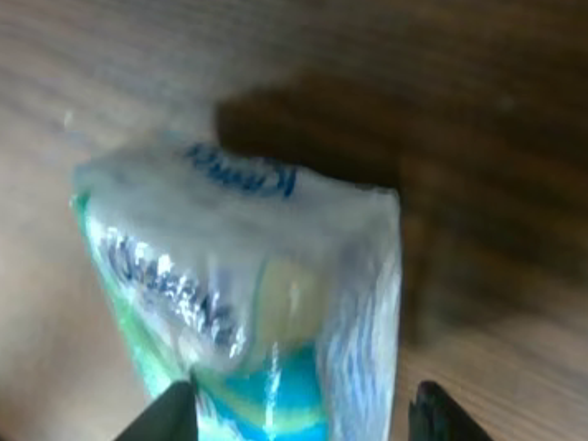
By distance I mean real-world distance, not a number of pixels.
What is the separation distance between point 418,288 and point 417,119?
3.2 centimetres

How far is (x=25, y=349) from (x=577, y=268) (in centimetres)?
24.5

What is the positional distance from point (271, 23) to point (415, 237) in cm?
4.3

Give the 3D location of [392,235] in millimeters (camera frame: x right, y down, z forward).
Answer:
(16, 2, 87)

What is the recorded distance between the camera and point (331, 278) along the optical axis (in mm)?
75

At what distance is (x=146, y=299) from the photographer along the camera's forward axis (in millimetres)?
87

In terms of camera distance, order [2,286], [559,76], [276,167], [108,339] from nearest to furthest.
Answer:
[559,76] → [276,167] → [108,339] → [2,286]

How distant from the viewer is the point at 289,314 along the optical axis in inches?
2.89

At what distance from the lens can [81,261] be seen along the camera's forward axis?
0.558 ft

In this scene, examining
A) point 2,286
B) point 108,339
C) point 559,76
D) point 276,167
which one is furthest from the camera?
point 2,286

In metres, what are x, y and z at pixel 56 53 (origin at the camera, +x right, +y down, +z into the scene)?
(-0.055, -0.039, 0.125)

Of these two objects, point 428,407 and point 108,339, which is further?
point 108,339

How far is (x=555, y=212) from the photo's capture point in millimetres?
76

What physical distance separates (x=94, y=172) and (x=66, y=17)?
45 mm

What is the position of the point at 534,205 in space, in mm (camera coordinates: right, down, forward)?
(35, -2, 77)

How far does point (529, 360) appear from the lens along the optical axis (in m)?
0.091

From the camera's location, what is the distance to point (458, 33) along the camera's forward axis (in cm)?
7.1

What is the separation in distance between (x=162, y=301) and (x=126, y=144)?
0.182ft

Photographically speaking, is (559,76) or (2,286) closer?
(559,76)

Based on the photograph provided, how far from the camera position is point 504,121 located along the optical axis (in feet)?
0.241

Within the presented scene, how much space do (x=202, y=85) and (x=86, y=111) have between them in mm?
41

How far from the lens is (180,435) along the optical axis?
8.4 centimetres

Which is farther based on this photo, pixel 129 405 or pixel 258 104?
pixel 129 405
